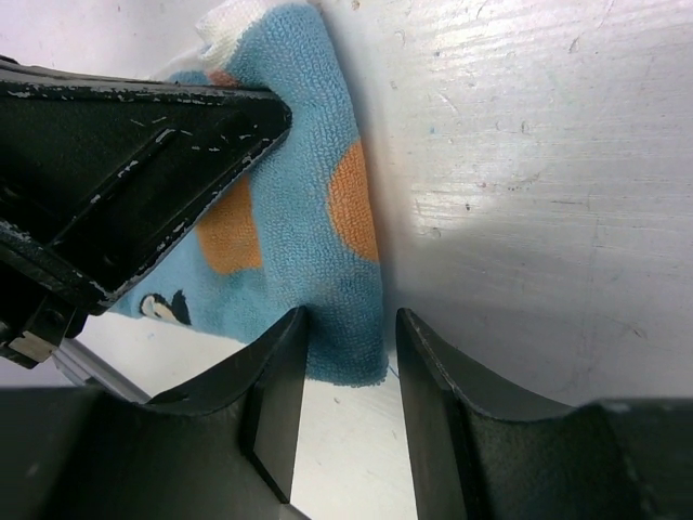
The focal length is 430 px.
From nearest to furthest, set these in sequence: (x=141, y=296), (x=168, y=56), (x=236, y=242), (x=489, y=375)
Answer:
(x=489, y=375), (x=236, y=242), (x=168, y=56), (x=141, y=296)

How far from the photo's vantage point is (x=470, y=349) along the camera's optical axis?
0.463ft

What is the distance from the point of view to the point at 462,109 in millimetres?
115

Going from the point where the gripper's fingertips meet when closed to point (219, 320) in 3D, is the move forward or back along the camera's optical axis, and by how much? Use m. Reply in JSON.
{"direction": "forward", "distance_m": 0.045}

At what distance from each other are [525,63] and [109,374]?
520mm

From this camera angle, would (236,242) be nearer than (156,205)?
No

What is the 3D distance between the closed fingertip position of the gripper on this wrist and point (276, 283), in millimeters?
29

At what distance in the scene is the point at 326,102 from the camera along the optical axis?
0.408 ft

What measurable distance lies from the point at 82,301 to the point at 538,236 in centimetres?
13.0

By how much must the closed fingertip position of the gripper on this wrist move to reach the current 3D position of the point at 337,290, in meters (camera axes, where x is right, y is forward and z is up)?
(-0.004, -0.012, 0.010)

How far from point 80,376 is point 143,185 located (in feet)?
1.791

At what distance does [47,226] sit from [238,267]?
0.068 meters

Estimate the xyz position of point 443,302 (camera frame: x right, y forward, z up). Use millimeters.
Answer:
(29, 142, -12)

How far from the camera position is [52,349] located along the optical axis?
112 millimetres

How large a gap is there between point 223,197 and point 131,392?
371mm

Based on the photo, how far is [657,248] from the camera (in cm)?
9.6

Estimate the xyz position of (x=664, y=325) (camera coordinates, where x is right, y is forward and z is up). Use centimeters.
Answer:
(7.4, 10.1, -1.4)

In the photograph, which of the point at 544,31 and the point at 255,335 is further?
the point at 255,335

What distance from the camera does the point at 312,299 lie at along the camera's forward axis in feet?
0.468

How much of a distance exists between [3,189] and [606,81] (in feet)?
0.493

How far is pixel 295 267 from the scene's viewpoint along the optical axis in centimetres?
14.2

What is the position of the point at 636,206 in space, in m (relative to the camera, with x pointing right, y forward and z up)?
(0.064, 0.096, 0.014)

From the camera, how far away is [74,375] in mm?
573

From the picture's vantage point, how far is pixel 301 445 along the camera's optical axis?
0.795 ft

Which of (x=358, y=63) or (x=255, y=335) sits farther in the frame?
(x=255, y=335)

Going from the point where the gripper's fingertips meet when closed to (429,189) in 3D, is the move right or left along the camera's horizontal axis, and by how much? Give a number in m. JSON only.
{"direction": "right", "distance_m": 0.024}

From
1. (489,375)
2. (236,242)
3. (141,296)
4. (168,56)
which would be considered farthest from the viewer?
(141,296)
